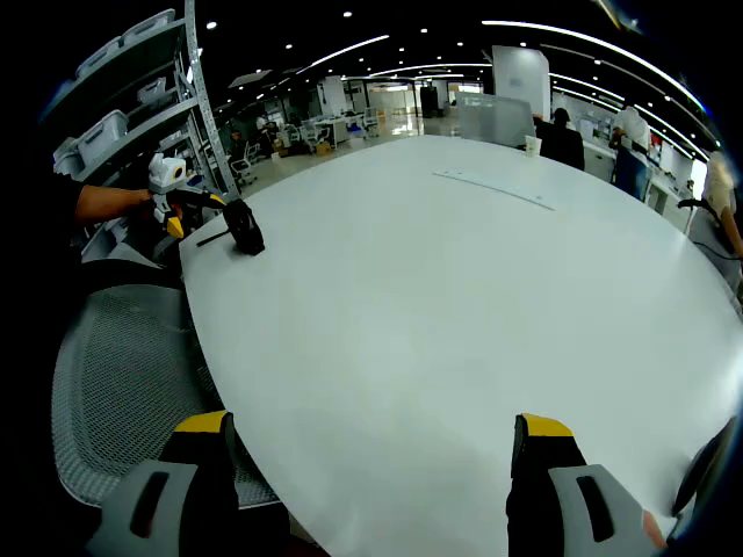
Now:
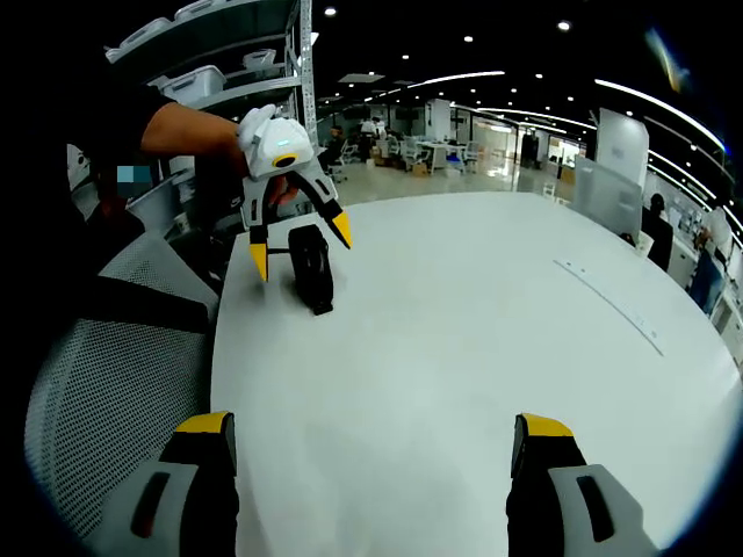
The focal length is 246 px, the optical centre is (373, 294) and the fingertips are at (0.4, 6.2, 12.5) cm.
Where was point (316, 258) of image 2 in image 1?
[245, 218]
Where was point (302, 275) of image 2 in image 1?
[239, 234]
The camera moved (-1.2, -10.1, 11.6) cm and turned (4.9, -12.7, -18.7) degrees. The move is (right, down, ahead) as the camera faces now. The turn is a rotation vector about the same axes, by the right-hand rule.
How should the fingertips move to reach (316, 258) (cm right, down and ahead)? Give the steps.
Same point in image 1: (245, 218)
Lens distortion: too large to triangulate
Estimated depth: about 29.6 cm
Right of the camera: about -7.1 cm
Down from the camera: about -4.5 cm
From the fingertips = (right, down, depth) - fingertips = (-7.1, -4.5, 29.6) - (0.4, 6.2, 12.5) = (-7.5, -10.7, 17.1) cm
Between the fingers? no
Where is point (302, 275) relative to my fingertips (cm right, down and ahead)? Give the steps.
Same point in image 1: (239, 234)
Lens distortion: too large to triangulate
Estimated depth: about 29.8 cm
Right of the camera: about -8.9 cm
Down from the camera: about -2.4 cm
From the fingertips = (right, down, depth) - fingertips = (-8.9, -2.4, 29.8) - (0.4, 6.2, 12.5) = (-9.3, -8.6, 17.3) cm
Between the fingers? no
